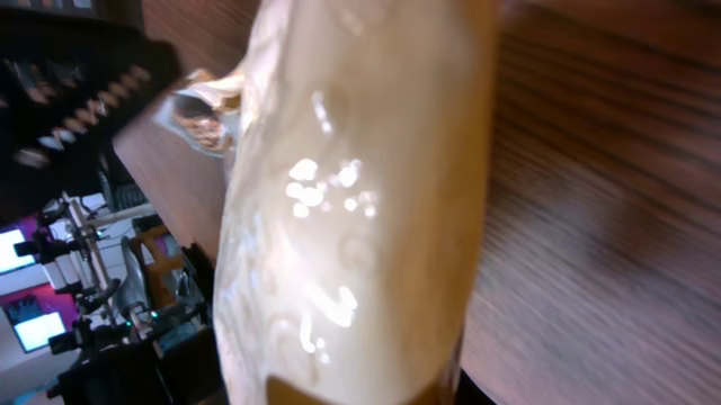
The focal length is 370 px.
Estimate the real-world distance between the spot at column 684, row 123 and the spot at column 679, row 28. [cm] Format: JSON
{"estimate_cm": 2.5}
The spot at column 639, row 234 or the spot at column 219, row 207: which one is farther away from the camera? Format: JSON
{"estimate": "spot at column 219, row 207"}
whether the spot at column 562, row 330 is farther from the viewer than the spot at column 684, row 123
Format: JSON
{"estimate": true}
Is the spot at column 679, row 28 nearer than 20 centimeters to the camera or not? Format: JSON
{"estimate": true}
